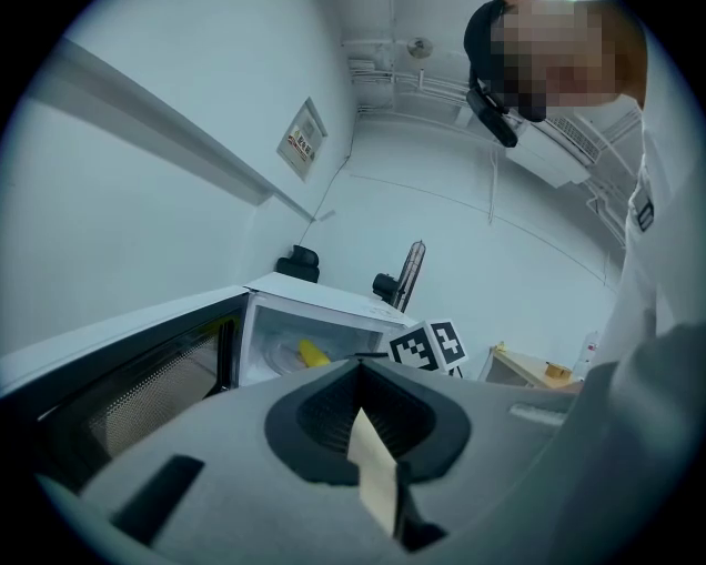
From the lens, point (485, 192) is about 1.43 metres away.
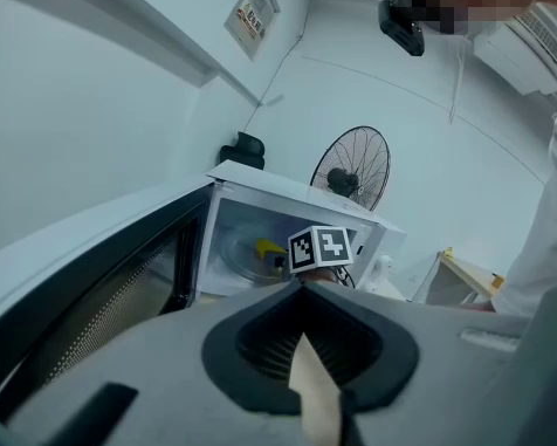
From the lens, point (441, 294) is about 1.44 metres away.
